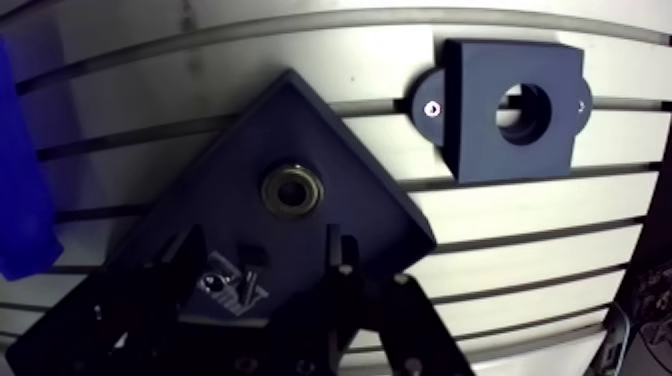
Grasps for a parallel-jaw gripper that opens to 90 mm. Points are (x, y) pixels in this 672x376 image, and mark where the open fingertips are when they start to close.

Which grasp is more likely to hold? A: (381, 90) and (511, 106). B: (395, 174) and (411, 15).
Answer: A

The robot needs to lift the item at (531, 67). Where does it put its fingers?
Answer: [[450, 178], [471, 24]]

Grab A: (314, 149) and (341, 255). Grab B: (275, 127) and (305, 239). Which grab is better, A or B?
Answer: B

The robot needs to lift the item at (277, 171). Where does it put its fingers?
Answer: [[241, 177], [340, 196]]

